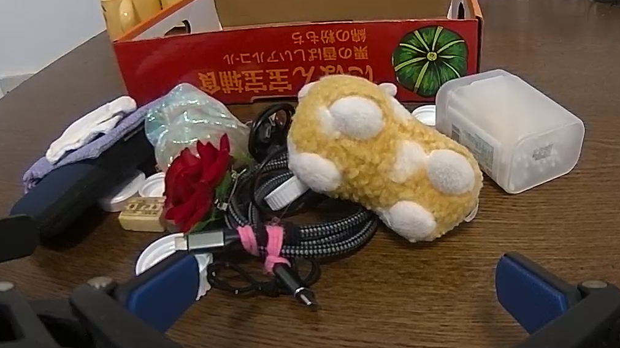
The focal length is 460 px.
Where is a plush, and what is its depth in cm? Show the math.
Pixel: (356, 145)
Opposite edges: (297, 108), (477, 203)
Size in pixels = sqrt((477 - 297)^2 + (203 - 108)^2) = 204 px
Real size ≈ 9.9 cm
Distance = focal length * real size / size in pixels = 460 * 9.9 / 204 = 22.3 cm
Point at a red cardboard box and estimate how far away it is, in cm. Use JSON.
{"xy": [248, 43], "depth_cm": 35.7}
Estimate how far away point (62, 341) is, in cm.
7.3
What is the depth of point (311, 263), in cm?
22.3
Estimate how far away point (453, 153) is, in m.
0.210
